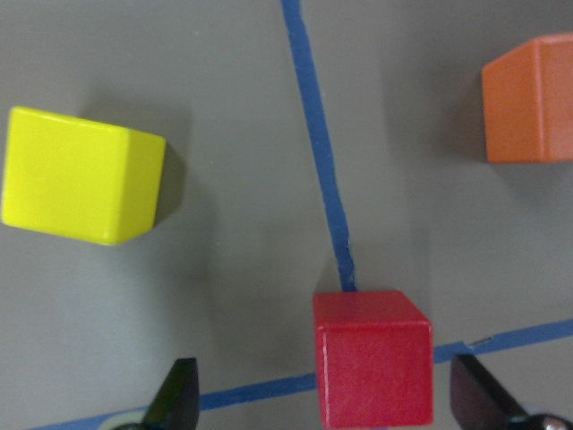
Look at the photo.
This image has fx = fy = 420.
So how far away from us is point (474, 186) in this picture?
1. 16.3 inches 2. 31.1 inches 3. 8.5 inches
3
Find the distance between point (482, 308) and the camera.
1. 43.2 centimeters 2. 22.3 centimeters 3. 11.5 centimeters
2
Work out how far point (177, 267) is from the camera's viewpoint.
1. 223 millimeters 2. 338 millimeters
1
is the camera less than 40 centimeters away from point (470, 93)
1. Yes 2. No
1
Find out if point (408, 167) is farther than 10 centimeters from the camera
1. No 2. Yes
2
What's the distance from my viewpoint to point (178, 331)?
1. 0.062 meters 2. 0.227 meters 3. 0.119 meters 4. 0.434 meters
2
